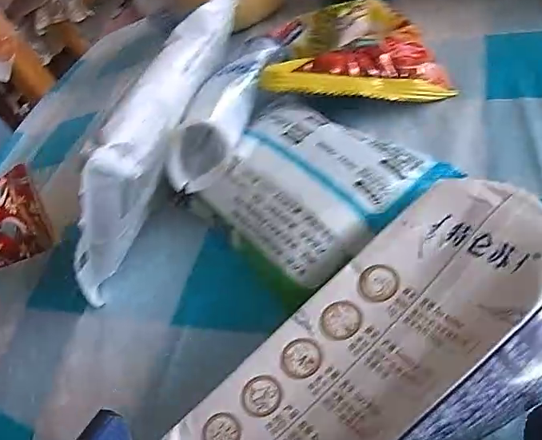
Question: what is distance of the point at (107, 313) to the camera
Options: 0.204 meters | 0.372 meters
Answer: 0.204 meters

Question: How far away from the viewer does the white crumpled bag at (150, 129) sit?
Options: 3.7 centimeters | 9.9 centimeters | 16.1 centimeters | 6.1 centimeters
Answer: 16.1 centimeters

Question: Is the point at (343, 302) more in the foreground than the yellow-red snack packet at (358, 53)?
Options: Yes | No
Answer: Yes

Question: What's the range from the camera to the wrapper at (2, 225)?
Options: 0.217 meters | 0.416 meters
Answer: 0.217 meters

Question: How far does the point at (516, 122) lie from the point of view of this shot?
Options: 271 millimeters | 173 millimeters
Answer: 173 millimeters

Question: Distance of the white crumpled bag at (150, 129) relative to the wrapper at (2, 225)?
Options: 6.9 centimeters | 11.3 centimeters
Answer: 11.3 centimeters

